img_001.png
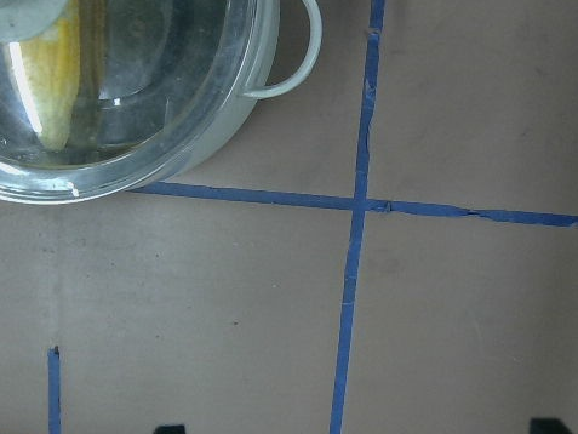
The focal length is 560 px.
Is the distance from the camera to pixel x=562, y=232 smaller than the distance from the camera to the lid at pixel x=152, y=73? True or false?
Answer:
False.
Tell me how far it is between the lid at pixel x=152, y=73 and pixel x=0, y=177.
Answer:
11.8 centimetres.
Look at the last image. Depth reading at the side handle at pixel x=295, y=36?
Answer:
42.9 centimetres.
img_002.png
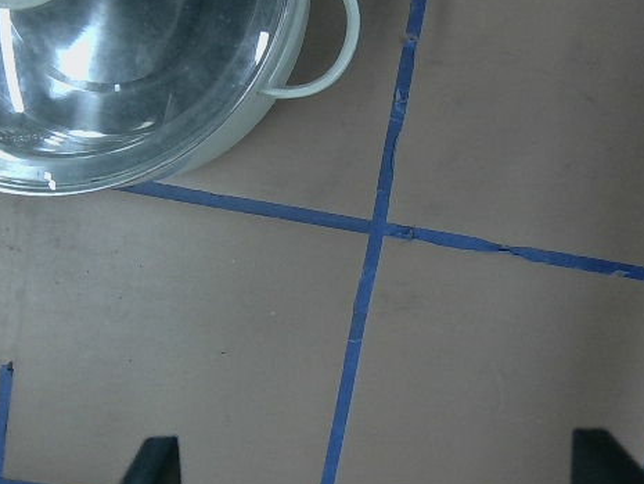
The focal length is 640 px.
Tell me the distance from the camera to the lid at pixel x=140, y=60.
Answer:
36.6 centimetres.
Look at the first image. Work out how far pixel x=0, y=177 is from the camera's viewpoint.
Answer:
33.3 centimetres.
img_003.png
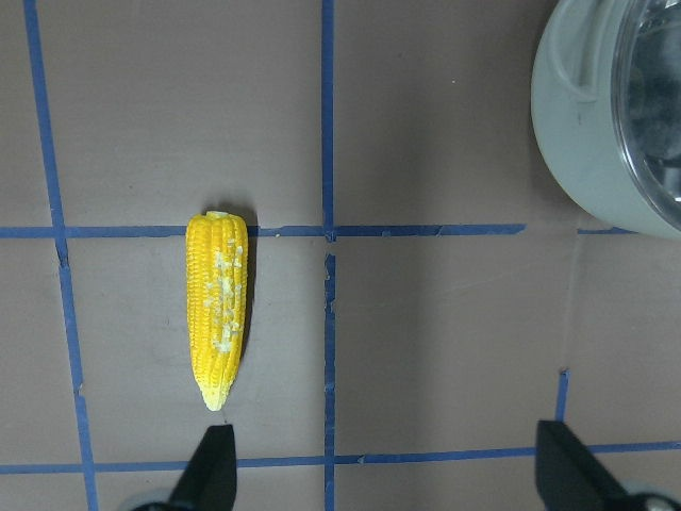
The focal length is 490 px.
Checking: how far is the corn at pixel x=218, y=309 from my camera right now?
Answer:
41.7 centimetres.
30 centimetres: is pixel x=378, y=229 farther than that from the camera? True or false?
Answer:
True.
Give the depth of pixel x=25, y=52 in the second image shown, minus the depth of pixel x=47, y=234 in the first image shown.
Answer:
-12.7 centimetres.
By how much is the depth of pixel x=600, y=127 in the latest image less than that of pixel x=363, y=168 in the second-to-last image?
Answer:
12.1 centimetres.
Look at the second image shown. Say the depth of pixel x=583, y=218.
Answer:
45.3 centimetres.
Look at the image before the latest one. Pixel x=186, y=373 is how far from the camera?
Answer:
47.2 centimetres.
